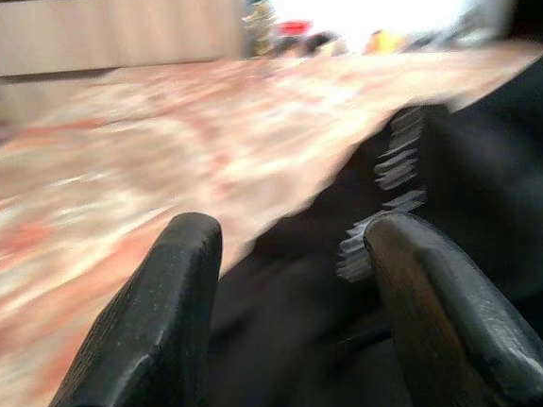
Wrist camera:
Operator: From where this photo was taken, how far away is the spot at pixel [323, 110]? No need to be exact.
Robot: 544 mm
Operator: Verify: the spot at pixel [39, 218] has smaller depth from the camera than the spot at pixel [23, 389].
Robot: no
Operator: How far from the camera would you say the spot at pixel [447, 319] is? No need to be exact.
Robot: 62 mm
